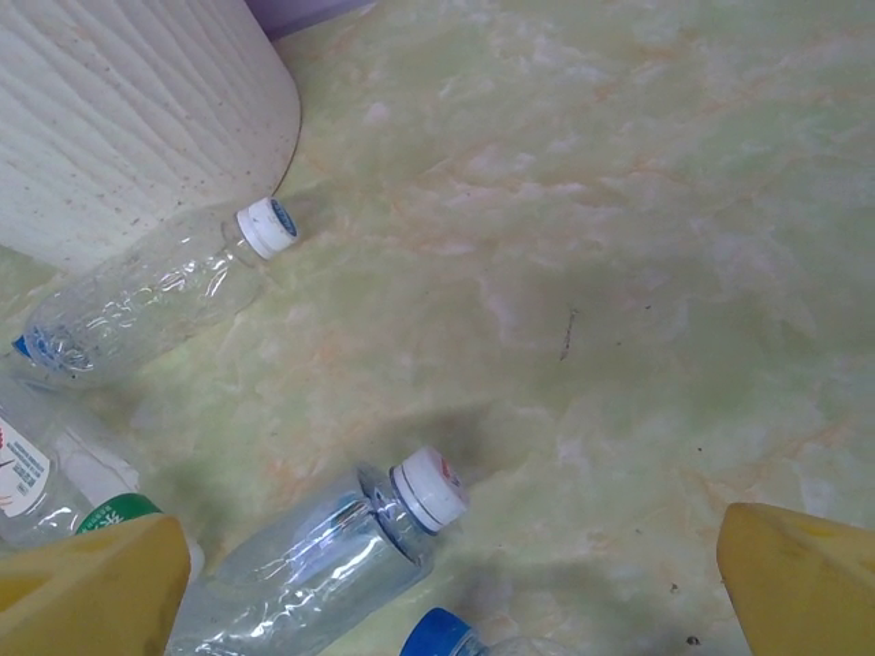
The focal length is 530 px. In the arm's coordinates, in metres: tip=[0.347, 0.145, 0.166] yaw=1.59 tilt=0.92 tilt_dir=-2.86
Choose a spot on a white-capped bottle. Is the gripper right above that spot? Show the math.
White-capped bottle: pixel (193, 272)
Where the gripper would land: (572, 559)
Offset right in the image: about -0.176 m
Offset up in the image: about 0.147 m
Image right, in the arm's axes = (cos(yaw), sin(yaw)) = (cos(1.59), sin(1.59)) = (-0.019, 1.000)
Image up, in the arm's axes = (-sin(yaw), cos(yaw)) = (-1.000, -0.019)
Move = offset right * image right + offset up * image up = -0.176 * (-0.019, 1.000) + 0.147 * (-1.000, -0.019) = (-0.144, -0.179) m
Target = tip + move = (0.347, 0.145) + (-0.144, -0.179) = (0.203, -0.034) m
Distance to move = sqrt((-0.144)^2 + (-0.179)^2) = 0.230 m
Lined up (within 0.02 m)? 0.230 >= 0.02, so no
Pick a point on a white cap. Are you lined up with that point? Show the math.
White cap: pixel (427, 481)
Where the gripper would land: (572, 559)
Offset right in the image: about -0.047 m
Offset up in the image: about 0.029 m
Image right, in the arm's axes = (cos(yaw), sin(yaw)) = (cos(1.59), sin(1.59)) = (-0.019, 1.000)
Image up, in the arm's axes = (-sin(yaw), cos(yaw)) = (-1.000, -0.019)
Move = offset right * image right + offset up * image up = -0.047 * (-0.019, 1.000) + 0.029 * (-1.000, -0.019) = (-0.028, -0.048) m
Target = tip + move = (0.347, 0.145) + (-0.028, -0.048) = (0.319, 0.097) m
Distance to move = sqrt((-0.028)^2 + (-0.048)^2) = 0.056 m
Lined up (within 0.02 m)? 0.056 >= 0.02, so no
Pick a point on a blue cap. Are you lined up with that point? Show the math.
Blue cap: pixel (439, 632)
Where the gripper would land: (572, 559)
Offset right in the image: about -0.046 m
Offset up in the image: about -0.024 m
Image right, in the arm's axes = (cos(yaw), sin(yaw)) = (cos(1.59), sin(1.59)) = (-0.019, 1.000)
Image up, in the arm's axes = (-sin(yaw), cos(yaw)) = (-1.000, -0.019)
Move = offset right * image right + offset up * image up = -0.046 * (-0.019, 1.000) + (-0.024) * (-1.000, -0.019) = (0.025, -0.046) m
Target = tip + move = (0.347, 0.145) + (0.025, -0.046) = (0.372, 0.099) m
Distance to move = sqrt(0.025^2 + (-0.046)^2) = 0.052 m
Lined up (within 0.02 m)? 0.052 >= 0.02, so no
